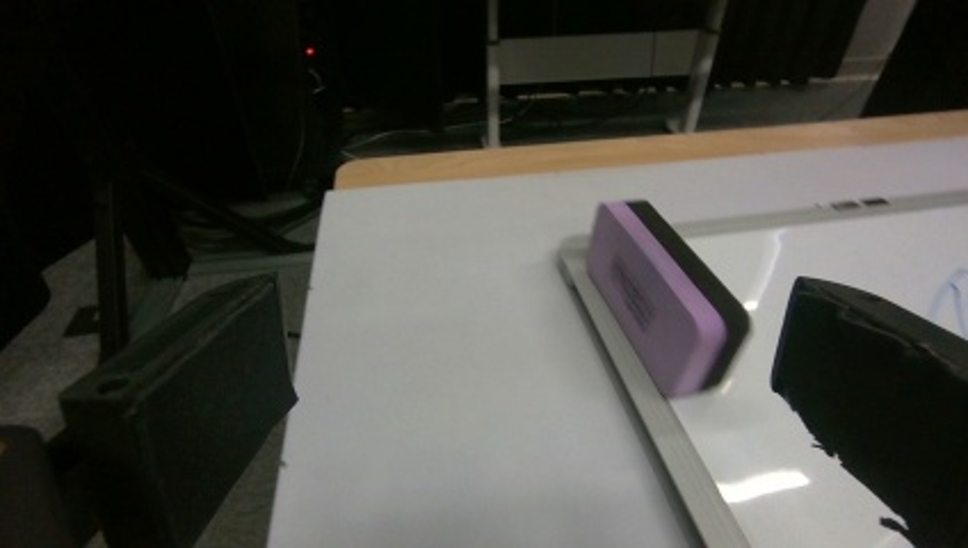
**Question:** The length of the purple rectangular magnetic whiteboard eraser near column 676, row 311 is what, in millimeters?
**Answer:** Probably 110 millimeters.

